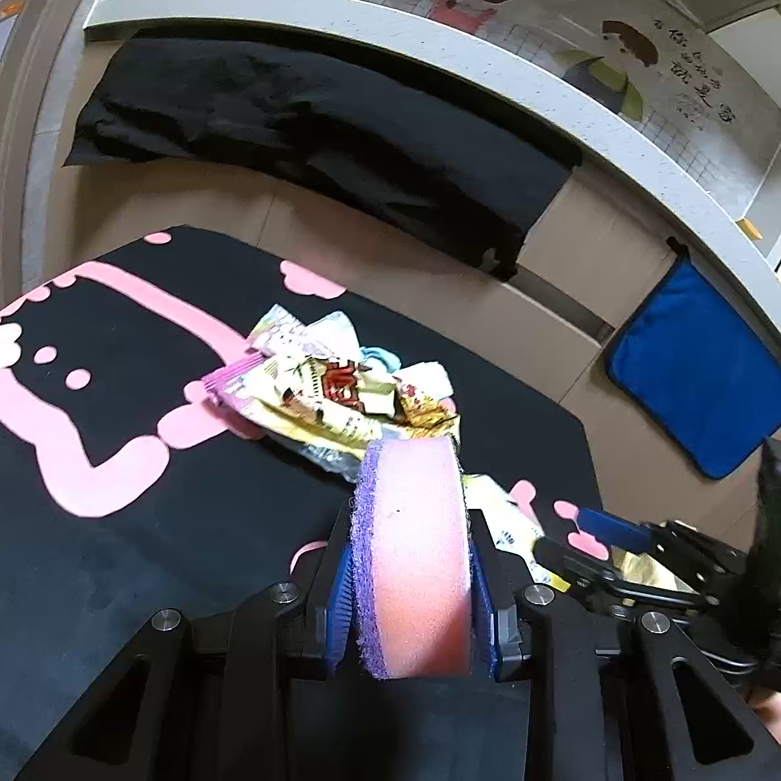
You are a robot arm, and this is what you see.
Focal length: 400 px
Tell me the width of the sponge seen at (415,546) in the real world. 2.7 centimeters
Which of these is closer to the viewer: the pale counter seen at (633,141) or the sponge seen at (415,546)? the sponge
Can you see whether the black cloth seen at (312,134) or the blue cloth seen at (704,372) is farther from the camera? the blue cloth
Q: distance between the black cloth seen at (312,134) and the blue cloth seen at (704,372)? 56.3 centimeters
